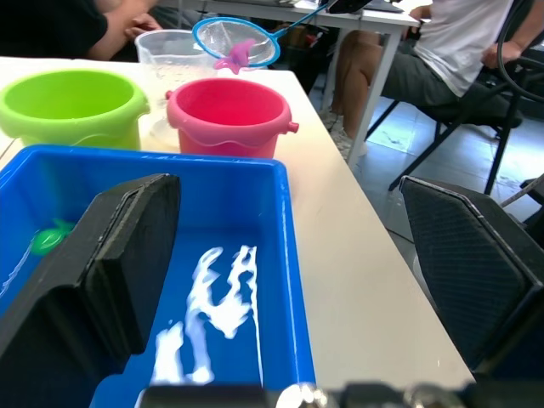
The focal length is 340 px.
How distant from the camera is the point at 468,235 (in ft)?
0.222

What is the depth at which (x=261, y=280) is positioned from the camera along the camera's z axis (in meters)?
0.251

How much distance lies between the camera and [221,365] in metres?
0.203

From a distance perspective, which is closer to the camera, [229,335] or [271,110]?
[229,335]

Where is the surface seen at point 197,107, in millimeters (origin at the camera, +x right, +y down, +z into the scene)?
(-77, -99, 351)

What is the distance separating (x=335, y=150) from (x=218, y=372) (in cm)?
33.0

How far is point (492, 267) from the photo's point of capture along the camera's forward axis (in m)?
0.062

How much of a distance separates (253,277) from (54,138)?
7.50 inches

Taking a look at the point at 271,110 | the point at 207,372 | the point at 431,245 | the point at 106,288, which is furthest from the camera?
the point at 271,110

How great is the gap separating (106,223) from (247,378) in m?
0.172

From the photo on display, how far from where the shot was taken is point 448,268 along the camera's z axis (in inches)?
2.91

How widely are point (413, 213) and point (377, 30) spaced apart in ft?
3.972

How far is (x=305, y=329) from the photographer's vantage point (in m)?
0.170

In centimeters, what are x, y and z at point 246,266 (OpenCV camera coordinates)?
(-1.9, 5.1, 26.5)

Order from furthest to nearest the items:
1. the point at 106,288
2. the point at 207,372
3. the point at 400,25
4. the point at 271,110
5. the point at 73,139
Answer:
the point at 400,25 > the point at 271,110 > the point at 73,139 > the point at 207,372 > the point at 106,288

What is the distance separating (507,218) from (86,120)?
29.0 cm

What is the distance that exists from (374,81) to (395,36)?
0.181 metres

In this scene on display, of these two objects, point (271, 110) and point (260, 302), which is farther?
point (271, 110)

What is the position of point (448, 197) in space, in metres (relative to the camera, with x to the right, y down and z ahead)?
(0.041, -0.001, 0.076)

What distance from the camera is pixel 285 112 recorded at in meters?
0.316

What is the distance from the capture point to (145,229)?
0.067 m

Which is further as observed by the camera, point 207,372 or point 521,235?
point 207,372

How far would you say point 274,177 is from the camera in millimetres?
256
